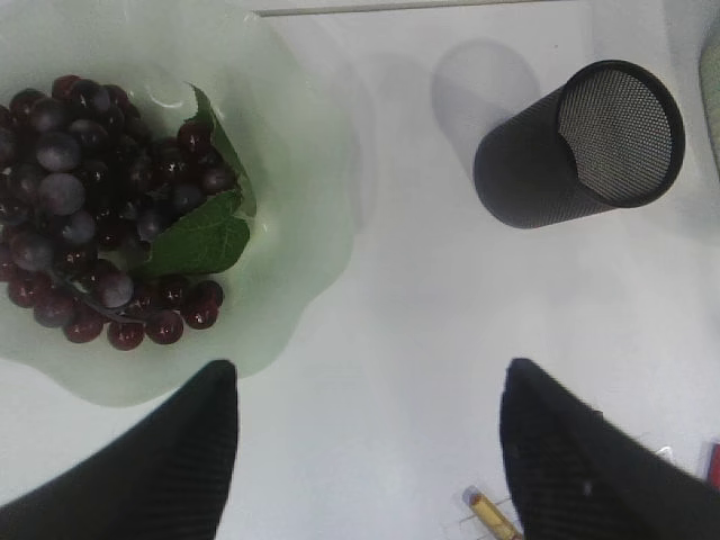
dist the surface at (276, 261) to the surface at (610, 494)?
28.1 cm

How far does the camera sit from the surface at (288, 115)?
33.0 cm

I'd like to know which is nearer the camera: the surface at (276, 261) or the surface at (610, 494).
the surface at (610, 494)

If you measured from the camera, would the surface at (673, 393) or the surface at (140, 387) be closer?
the surface at (140, 387)

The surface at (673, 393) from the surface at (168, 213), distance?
38.2 cm

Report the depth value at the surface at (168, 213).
29.6 cm

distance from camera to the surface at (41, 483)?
31.0 cm

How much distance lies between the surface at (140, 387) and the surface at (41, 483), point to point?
8.7 cm

